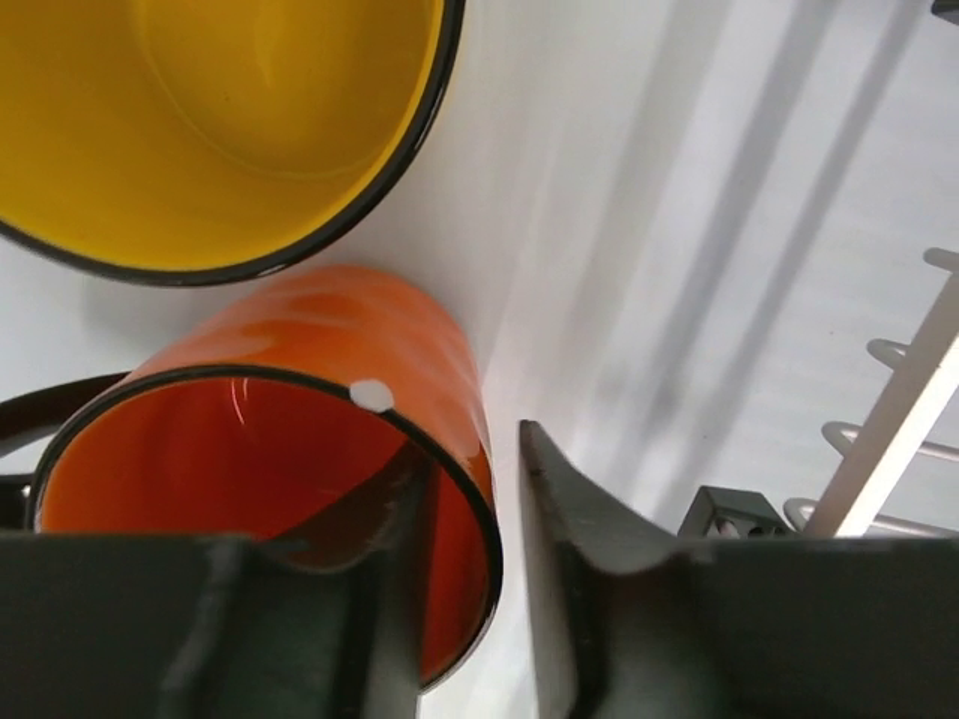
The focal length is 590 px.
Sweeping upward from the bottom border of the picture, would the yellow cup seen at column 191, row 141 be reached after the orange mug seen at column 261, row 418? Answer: yes
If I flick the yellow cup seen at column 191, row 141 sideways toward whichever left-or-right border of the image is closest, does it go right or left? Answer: left
